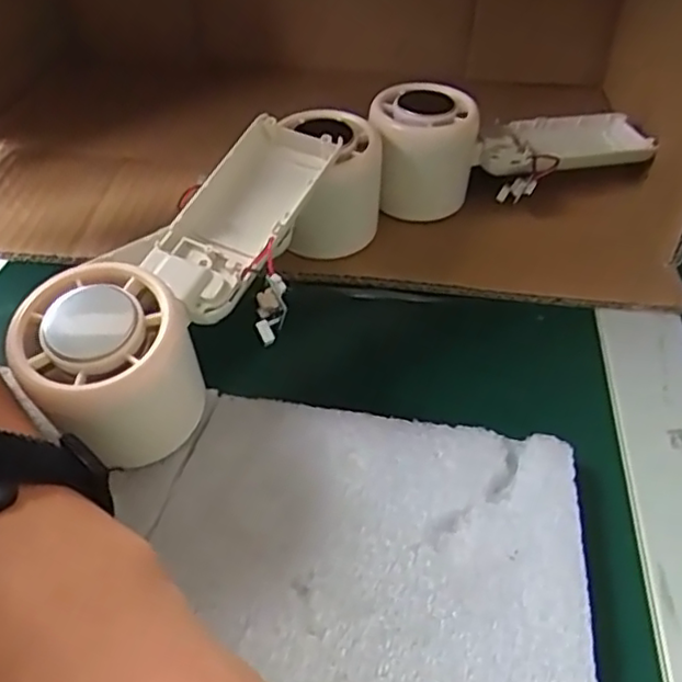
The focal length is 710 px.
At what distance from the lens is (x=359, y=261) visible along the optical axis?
355 millimetres

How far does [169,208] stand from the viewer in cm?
38.6

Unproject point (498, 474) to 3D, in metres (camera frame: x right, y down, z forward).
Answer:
(0.058, 0.049, 0.260)

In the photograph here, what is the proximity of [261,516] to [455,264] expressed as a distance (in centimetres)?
16.9

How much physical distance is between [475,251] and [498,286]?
2.3cm

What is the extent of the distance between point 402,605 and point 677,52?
63.8 cm

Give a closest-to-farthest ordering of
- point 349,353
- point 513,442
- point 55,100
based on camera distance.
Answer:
point 513,442, point 349,353, point 55,100

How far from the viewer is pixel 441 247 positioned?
0.363 m

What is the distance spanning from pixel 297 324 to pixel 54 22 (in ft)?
1.167

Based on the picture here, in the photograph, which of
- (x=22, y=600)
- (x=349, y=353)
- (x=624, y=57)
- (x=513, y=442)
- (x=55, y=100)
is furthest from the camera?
(x=624, y=57)

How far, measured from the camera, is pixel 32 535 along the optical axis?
173 millimetres

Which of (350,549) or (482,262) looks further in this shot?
(482,262)

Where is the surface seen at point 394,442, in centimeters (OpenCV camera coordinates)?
(2.1, 3.9, 27.2)

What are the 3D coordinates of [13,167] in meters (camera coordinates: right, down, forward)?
(-0.195, -0.104, 0.420)

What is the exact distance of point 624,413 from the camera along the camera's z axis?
0.302 m

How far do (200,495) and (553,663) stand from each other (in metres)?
0.127

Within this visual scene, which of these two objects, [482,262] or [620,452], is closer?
[620,452]

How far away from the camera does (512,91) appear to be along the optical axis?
1.849ft

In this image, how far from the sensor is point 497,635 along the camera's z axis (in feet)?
0.705

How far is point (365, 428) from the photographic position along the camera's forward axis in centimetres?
27.7

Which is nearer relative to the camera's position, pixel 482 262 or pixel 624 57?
pixel 482 262

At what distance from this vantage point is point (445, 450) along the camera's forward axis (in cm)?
26.9

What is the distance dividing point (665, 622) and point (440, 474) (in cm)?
8.8
